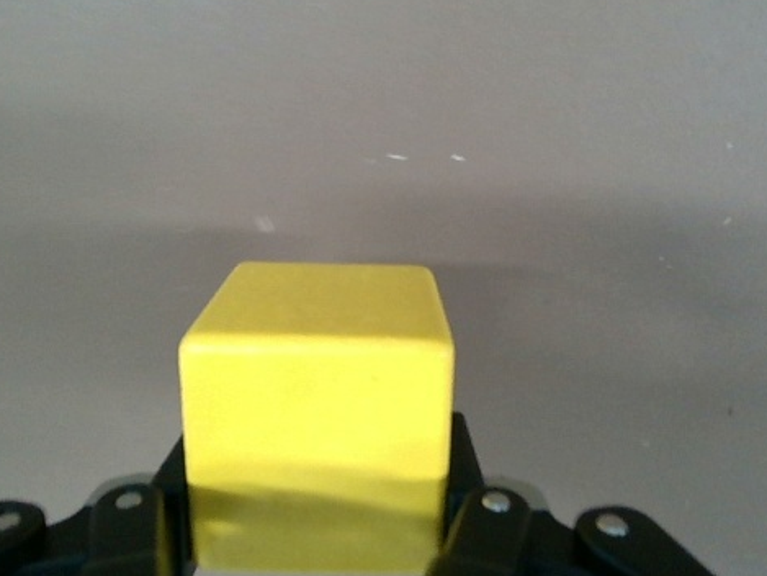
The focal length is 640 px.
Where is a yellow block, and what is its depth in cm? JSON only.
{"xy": [318, 365], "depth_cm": 11.5}
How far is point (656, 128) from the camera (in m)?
0.216
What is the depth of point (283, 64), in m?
0.216
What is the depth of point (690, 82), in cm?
21.2
